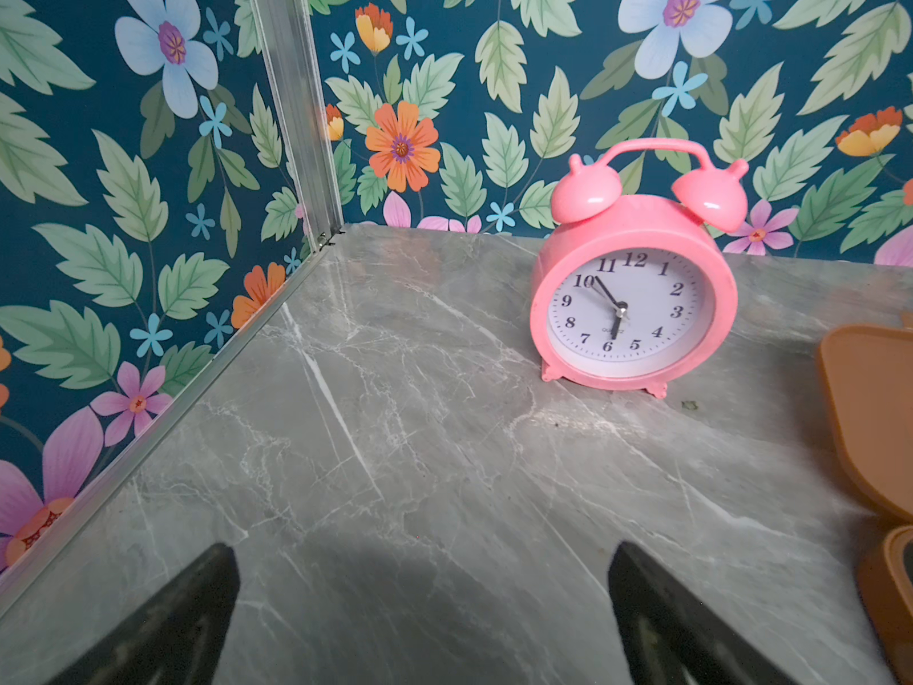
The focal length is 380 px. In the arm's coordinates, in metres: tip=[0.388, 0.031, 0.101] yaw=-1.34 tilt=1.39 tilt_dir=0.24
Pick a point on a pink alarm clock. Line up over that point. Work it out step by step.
Pink alarm clock: pixel (633, 297)
Where the gripper would land: (437, 679)
Offset right in the image ≈ 0.115 m
Offset up in the image ≈ 0.145 m
Image right, in the arm's axes = (cos(yaw), sin(yaw)) = (cos(-1.34), sin(-1.34)) = (0.229, -0.973)
Image up, in the arm's axes = (-sin(yaw), cos(yaw)) = (0.973, 0.229)
Move = offset right * image right + offset up * image up = 0.115 * (0.229, -0.973) + 0.145 * (0.973, 0.229) = (0.167, -0.079) m
Goal = tip + move = (0.388, 0.031) + (0.167, -0.079) = (0.555, -0.048) m
Distance to move = sqrt(0.167^2 + (-0.079)^2) = 0.185 m
Lined up before moving (within 0.02 m)? 0.185 >= 0.02, so no
